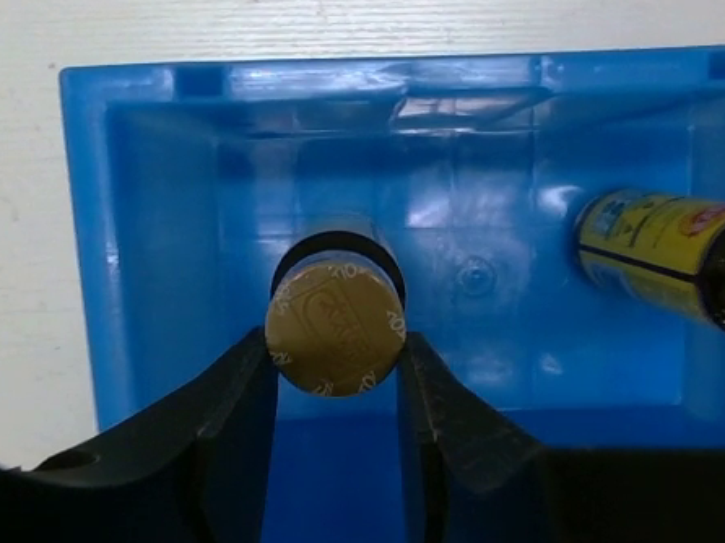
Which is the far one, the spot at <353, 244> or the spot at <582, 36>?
the spot at <582, 36>
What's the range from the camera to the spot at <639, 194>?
24.4 cm
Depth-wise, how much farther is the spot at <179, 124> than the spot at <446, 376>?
8.8 cm
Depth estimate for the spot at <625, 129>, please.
26.8 cm
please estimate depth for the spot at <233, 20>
26.5 cm
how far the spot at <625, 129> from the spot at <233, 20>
17.0 cm
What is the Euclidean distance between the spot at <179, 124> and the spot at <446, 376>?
13.1 cm
